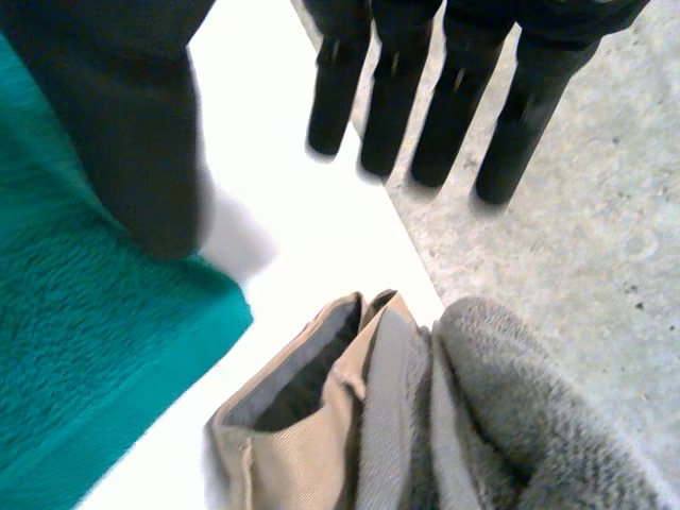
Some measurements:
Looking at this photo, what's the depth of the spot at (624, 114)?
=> Along the camera's viewing axis, the spot at (624, 114) is 41.8 centimeters out.
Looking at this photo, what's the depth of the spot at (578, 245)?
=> Along the camera's viewing axis, the spot at (578, 245) is 46.8 centimeters out.
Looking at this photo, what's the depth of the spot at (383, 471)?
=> Along the camera's viewing axis, the spot at (383, 471) is 13.3 centimeters out.
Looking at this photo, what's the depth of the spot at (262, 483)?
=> Along the camera's viewing axis, the spot at (262, 483) is 12.7 centimeters out.
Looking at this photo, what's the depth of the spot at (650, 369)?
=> Along the camera's viewing axis, the spot at (650, 369) is 48.3 centimeters out.
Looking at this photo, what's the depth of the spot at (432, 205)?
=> Along the camera's viewing axis, the spot at (432, 205) is 50.8 centimeters out.
